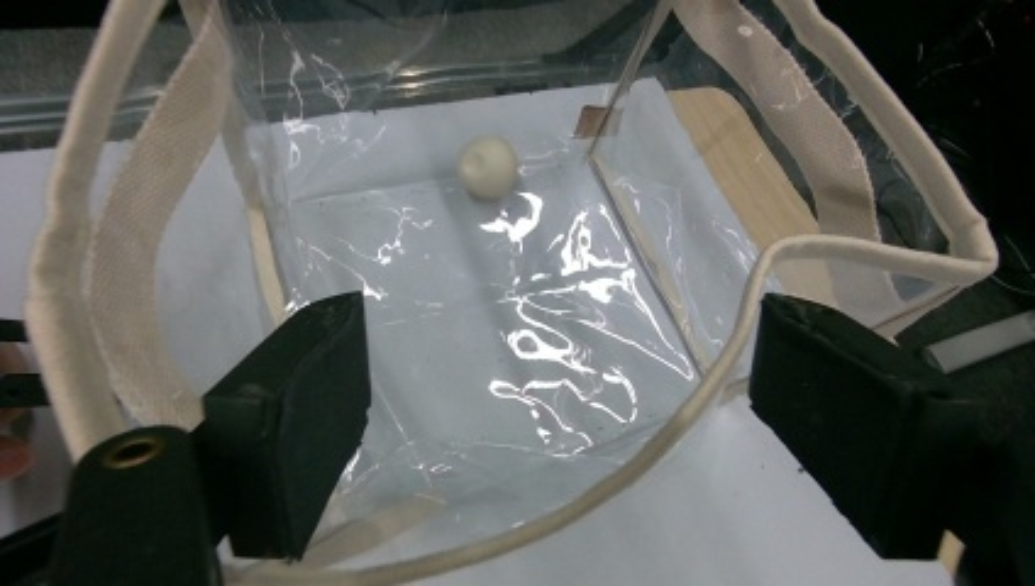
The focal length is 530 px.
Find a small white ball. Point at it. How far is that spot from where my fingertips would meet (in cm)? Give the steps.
Where the fingertips would meet: at (558, 323), depth: about 11.2 cm
Small white ball: at (489, 167), depth: about 37.6 cm
Forward = object depth - fingertip depth = 37.6 - 11.2 = 26.4 cm
Right of the fingertips: about -2.8 cm
Down from the fingertips: about -9.5 cm
Total distance = sqrt(forward^2 + right^2 + down^2) = sqrt(26.4^2 + (-2.8)^2 + (-9.5)^2) = 28.2 cm
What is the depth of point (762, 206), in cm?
43.2
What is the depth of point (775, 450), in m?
0.331
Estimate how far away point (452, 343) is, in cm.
31.9
